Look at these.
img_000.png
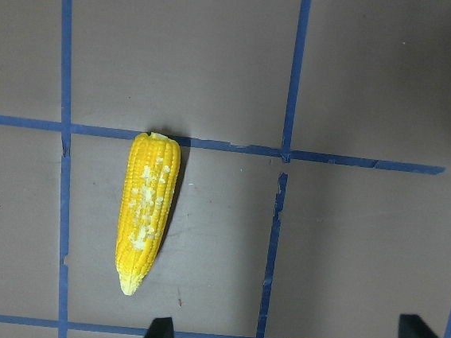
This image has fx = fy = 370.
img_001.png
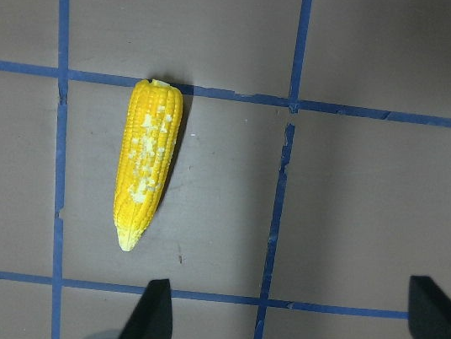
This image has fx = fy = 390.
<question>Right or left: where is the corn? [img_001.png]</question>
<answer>left</answer>
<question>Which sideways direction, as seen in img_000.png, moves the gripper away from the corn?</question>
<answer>right</answer>
